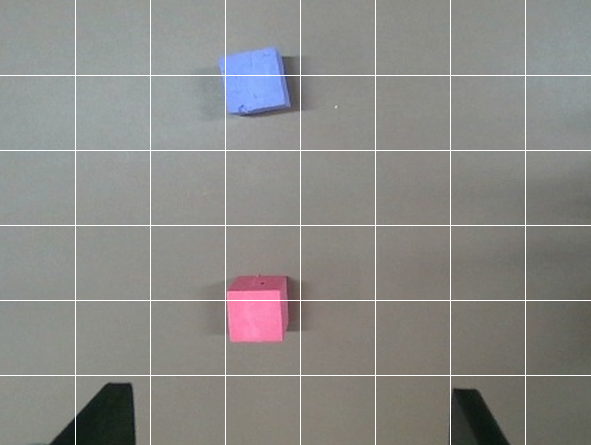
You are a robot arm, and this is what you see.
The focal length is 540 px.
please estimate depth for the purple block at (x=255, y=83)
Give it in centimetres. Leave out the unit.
55.8
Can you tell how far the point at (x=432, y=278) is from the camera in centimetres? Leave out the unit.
63.2
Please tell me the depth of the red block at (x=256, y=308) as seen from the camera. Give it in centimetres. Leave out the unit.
59.9
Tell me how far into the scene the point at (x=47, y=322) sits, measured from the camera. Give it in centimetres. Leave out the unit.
68.6
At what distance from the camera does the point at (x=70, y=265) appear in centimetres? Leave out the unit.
67.1
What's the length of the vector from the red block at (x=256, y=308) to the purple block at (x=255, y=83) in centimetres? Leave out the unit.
24.2
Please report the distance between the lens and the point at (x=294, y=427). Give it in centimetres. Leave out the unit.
68.0
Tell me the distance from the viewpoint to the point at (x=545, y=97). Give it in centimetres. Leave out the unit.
58.6
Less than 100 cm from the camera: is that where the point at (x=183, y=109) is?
Yes
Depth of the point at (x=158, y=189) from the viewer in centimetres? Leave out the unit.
64.5
